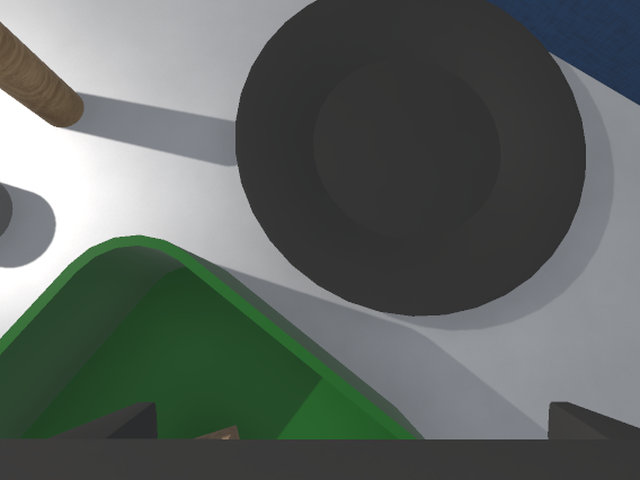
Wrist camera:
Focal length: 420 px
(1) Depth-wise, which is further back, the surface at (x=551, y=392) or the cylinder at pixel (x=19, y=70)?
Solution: It's the surface at (x=551, y=392).
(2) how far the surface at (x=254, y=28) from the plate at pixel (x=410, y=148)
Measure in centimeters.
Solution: That's roughly 11.6 cm.
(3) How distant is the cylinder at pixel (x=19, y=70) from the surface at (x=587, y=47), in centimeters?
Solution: 52.8 cm or so.
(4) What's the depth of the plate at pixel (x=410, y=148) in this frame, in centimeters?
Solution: About 23.1 cm.
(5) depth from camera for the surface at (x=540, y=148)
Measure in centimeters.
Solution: It's 22.6 cm away.
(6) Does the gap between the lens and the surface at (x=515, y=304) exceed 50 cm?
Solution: No.
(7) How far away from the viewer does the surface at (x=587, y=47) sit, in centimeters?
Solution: I'd say 45.6 cm.
